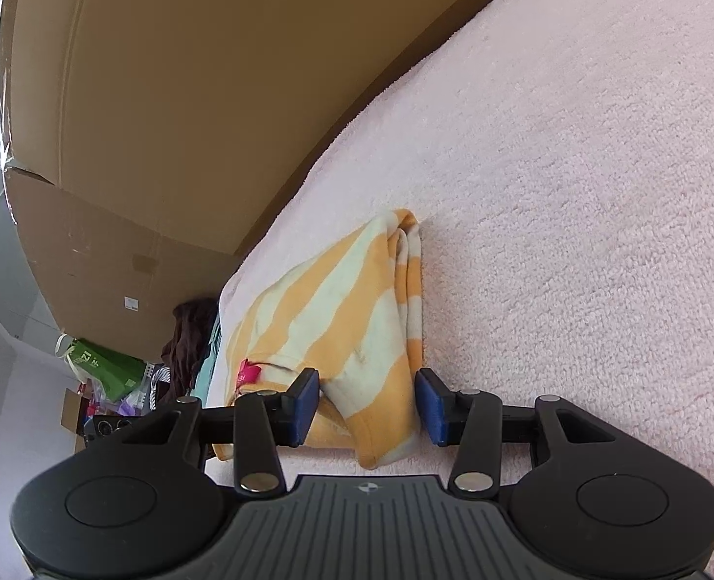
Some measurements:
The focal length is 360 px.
true distance the spot at pixel column 652, row 137 to the dark brown cloth at column 190, row 341 (cm): 78.0
distance between the spot at pixel column 495, row 367 and the green bag at column 106, row 365 (cm): 147.3
farther from lens, the dark brown cloth at column 190, row 341 or the spot at pixel column 495, row 367: dark brown cloth at column 190, row 341
the spot at pixel column 99, row 160-to-green bag at column 106, row 365 depth gap (cm): 75.0
lens-to-spot at pixel column 114, row 190 distance (cm): 45.8
depth order the spot at pixel column 659, row 370 vs the spot at pixel column 172, row 5 - farther: spot at pixel column 172, row 5
